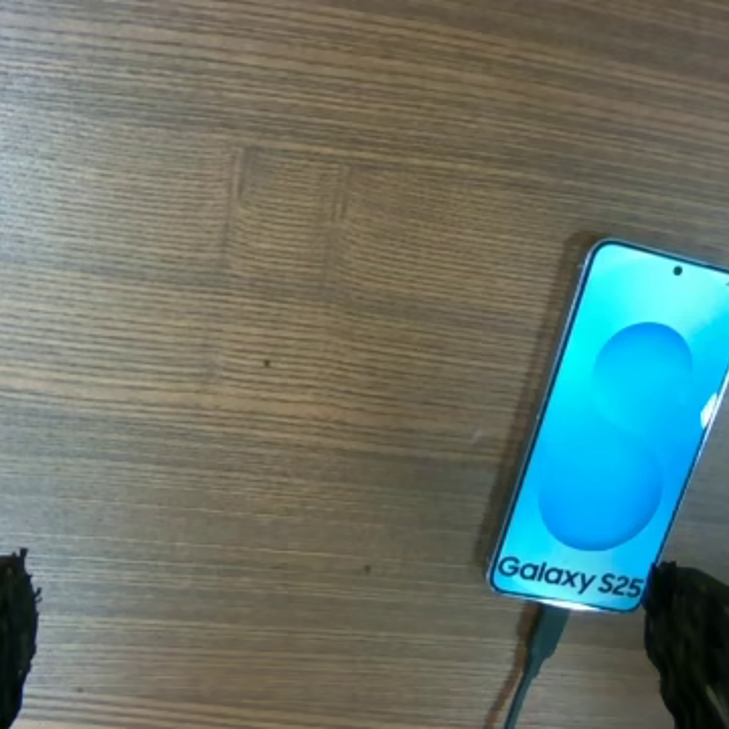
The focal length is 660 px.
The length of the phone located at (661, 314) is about 0.145 m.
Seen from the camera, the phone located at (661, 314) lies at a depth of 0.244 m.
